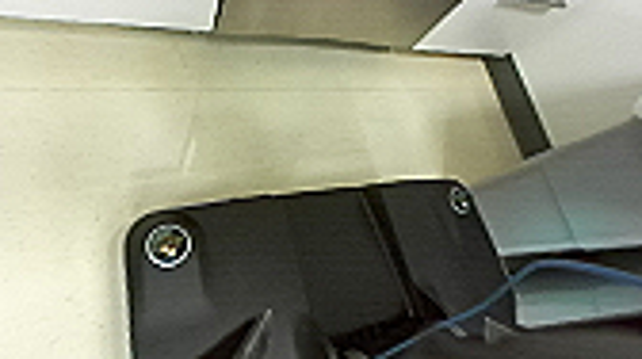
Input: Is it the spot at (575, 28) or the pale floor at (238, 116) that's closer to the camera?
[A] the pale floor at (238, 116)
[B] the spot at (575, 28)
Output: A
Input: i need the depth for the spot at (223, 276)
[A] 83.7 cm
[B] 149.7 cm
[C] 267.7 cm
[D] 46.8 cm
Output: D
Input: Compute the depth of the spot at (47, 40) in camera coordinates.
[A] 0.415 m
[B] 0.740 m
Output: B
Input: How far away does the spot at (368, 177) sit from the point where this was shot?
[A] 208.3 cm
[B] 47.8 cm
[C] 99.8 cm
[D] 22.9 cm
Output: C
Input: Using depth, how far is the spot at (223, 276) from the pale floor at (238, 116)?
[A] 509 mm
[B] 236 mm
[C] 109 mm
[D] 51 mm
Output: A
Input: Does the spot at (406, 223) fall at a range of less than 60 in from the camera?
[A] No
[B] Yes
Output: B
